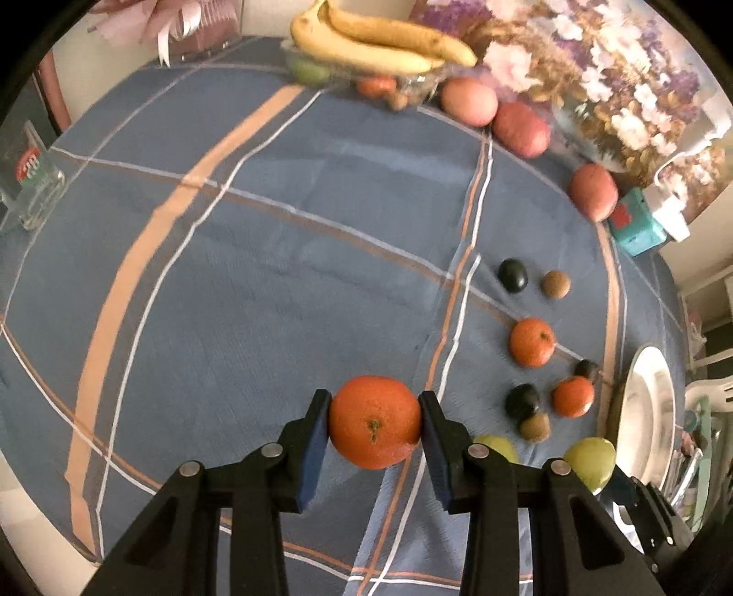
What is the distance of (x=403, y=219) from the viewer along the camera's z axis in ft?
0.698

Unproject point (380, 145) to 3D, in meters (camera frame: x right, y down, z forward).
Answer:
(0.009, -0.170, 0.233)

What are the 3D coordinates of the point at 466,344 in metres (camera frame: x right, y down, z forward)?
(0.070, 0.016, 0.195)

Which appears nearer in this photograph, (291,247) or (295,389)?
(295,389)

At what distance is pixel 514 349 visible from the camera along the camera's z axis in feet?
0.638

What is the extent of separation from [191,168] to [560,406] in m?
0.376

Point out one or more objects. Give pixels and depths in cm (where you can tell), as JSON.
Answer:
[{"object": "glass", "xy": [34, 188]}, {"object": "orange", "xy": [374, 421], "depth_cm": 10.0}]

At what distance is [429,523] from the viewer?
152mm

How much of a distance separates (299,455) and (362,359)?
0.344ft

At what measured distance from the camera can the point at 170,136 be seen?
19.0cm

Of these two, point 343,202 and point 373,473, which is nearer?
point 373,473

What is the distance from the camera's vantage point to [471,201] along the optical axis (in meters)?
0.238

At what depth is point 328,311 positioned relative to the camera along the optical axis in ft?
0.587

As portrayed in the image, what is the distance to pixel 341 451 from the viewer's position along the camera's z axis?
103 mm

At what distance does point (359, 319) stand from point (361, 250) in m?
0.051

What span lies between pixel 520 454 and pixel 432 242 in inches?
7.23

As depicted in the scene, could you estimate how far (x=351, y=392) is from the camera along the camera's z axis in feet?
0.355

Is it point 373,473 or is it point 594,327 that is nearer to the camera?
point 373,473
